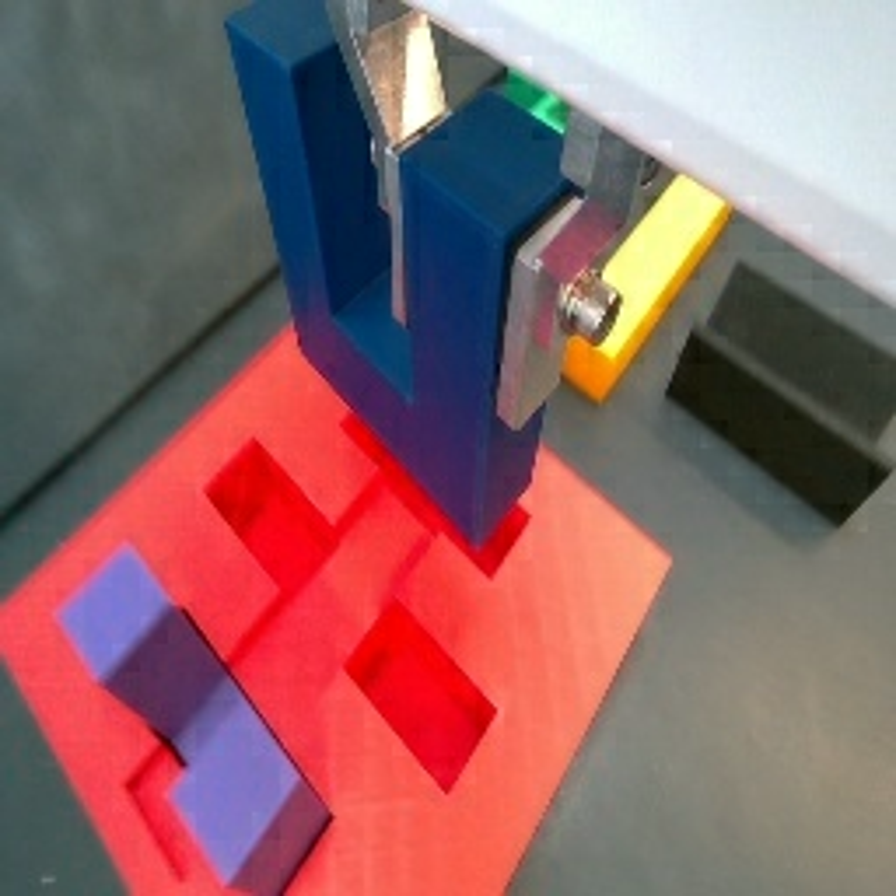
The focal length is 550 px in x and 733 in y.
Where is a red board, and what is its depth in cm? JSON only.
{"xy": [579, 579], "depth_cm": 26.0}
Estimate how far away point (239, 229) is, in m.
0.404
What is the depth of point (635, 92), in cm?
7.0
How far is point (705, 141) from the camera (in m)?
0.066
